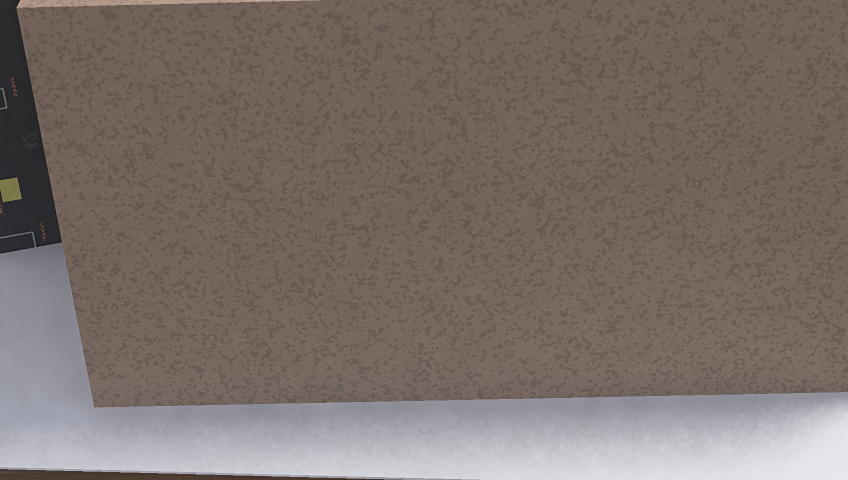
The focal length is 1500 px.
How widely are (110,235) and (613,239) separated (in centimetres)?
23.4

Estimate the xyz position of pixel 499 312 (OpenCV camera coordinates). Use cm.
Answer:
(3.6, 3.5, 72.4)

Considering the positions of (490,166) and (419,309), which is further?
(419,309)

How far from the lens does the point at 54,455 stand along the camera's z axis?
728 mm

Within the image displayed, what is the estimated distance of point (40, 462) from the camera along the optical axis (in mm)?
725

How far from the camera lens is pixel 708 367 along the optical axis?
743 mm

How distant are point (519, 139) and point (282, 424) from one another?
7.51 inches

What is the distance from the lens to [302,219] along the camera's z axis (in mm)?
695

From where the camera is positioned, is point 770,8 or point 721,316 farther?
point 721,316

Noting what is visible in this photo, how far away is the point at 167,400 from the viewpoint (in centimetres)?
75.5

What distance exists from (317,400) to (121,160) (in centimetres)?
16.3

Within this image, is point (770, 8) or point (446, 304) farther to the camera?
point (446, 304)

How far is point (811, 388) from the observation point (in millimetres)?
750

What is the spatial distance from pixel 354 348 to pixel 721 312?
7.04 inches

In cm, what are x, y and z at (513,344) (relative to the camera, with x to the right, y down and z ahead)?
(4.4, 5.1, 73.5)

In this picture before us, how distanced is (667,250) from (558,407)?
10.2cm

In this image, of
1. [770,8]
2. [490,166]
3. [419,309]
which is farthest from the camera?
[419,309]

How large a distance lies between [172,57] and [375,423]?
0.692 ft

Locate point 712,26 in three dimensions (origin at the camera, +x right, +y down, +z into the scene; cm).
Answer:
(12.3, -9.1, 64.0)

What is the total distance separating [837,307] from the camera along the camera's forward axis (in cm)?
72.2

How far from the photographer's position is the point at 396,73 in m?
0.65

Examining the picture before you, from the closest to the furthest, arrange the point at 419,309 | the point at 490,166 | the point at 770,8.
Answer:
1. the point at 770,8
2. the point at 490,166
3. the point at 419,309

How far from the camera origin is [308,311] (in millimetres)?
724
